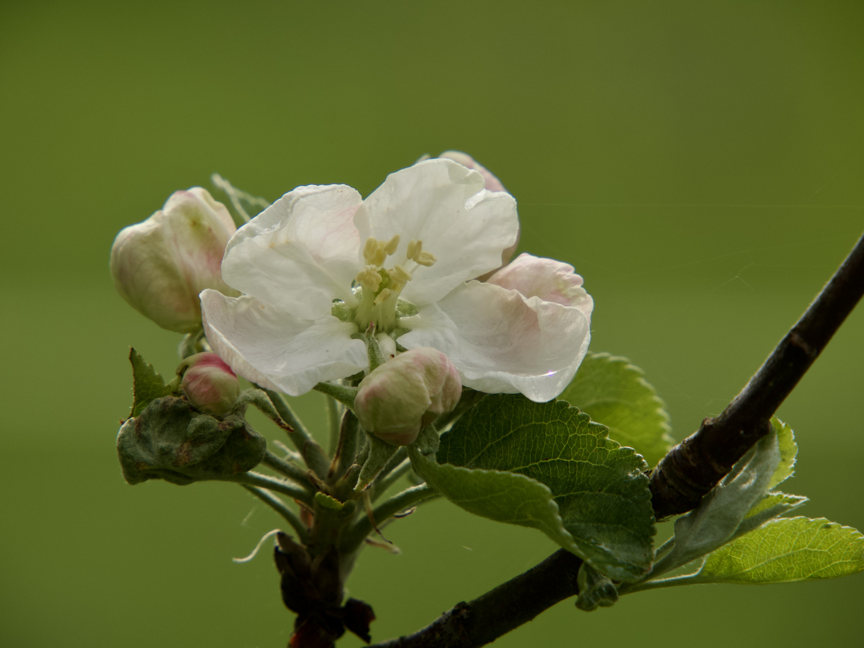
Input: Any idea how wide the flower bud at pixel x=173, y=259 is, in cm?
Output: 1.5cm
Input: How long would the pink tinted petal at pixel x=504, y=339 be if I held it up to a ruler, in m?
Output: 0.020m
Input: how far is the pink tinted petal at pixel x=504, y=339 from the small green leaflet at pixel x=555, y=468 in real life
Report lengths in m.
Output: 0.015m
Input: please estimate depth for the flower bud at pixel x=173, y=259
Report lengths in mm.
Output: 126mm
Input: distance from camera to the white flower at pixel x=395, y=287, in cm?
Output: 12.5cm
